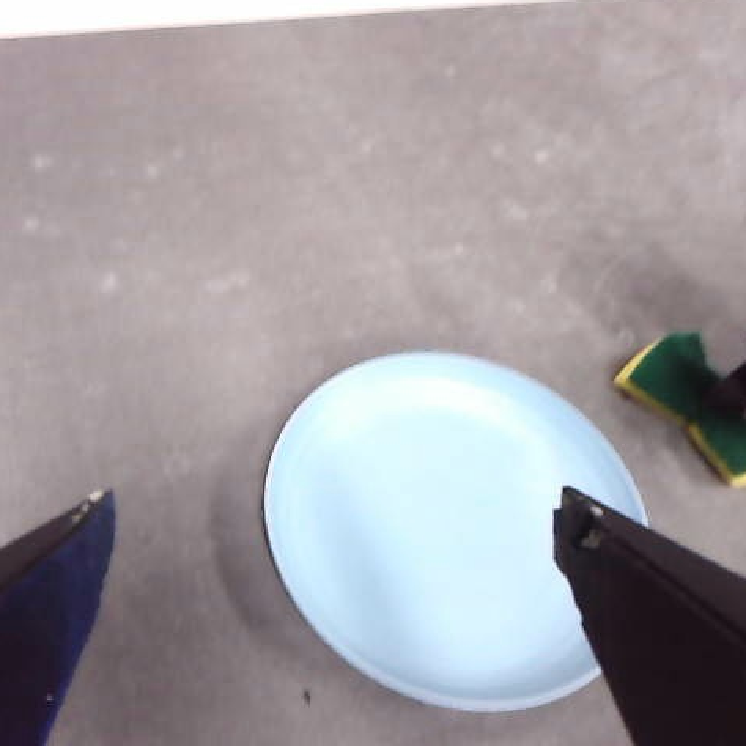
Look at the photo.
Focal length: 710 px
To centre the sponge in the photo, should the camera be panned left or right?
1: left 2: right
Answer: 2
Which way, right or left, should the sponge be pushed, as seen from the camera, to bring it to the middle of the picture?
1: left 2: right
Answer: 1
